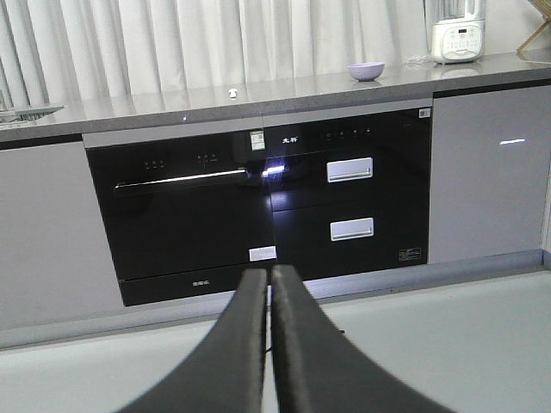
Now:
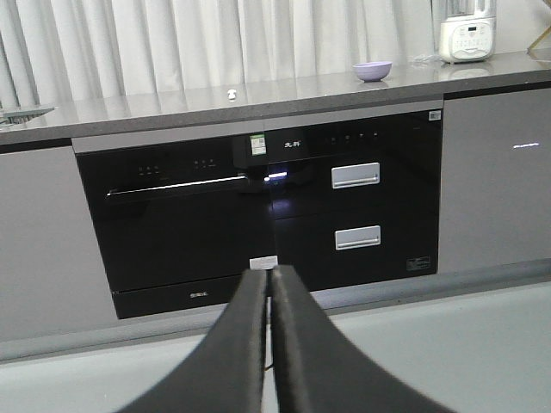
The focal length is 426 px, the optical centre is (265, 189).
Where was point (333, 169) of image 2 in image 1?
[328, 164]
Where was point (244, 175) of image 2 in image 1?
[244, 169]
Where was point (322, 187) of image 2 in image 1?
[318, 180]
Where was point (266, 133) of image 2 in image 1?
[265, 130]
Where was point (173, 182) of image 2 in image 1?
[177, 176]
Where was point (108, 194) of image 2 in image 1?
[117, 186]
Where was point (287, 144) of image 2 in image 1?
[284, 140]
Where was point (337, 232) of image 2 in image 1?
[332, 224]
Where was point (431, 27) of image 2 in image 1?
[424, 30]
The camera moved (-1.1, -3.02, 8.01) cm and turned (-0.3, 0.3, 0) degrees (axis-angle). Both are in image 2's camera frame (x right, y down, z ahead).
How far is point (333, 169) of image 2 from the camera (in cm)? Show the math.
In image 1: (328, 164)
Lens distortion: small
Corrected for the turn = (328, 164) rotated by (0.3, -0.3, 0) degrees = (326, 162)
Shift in x = 326 - 333 = -7 px, too small to triangulate
Estimated depth ≈ 142.6 cm
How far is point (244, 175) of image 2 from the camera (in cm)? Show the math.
In image 1: (244, 169)
Lens distortion: small
Corrected for the turn = (244, 169) rotated by (0.3, -0.3, 0) degrees = (242, 167)
Shift in y = 167 - 175 = -8 px, too small to triangulate
Estimated depth ≈ 138.6 cm
